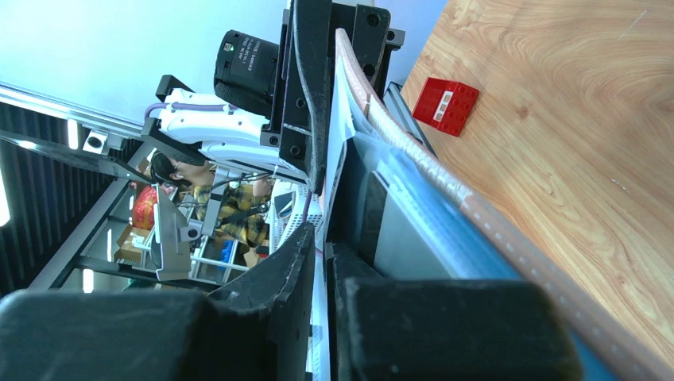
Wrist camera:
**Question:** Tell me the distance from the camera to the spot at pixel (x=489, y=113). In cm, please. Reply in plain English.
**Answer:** Approximately 40.0 cm.

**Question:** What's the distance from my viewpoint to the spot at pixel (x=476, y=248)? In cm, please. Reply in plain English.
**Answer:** 6.6 cm from the camera.

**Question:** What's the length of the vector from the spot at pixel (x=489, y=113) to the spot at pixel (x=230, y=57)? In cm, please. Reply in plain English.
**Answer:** I'd say 29.5 cm.

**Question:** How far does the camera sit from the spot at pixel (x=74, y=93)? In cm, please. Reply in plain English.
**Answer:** The camera is 71.9 cm from the spot at pixel (x=74, y=93).

